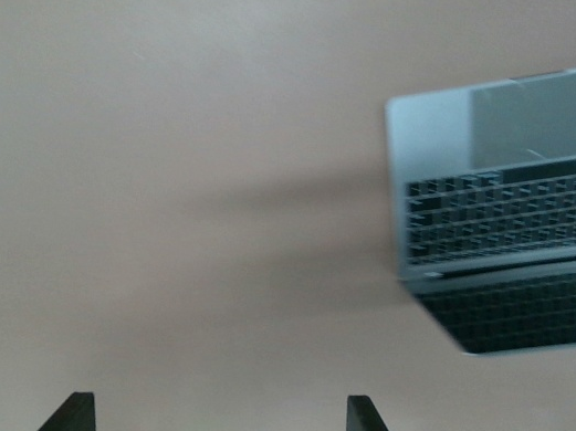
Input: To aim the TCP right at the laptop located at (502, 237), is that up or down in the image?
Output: up
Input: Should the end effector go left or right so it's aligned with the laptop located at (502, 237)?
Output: right
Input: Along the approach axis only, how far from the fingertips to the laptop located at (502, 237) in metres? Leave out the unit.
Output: 0.325
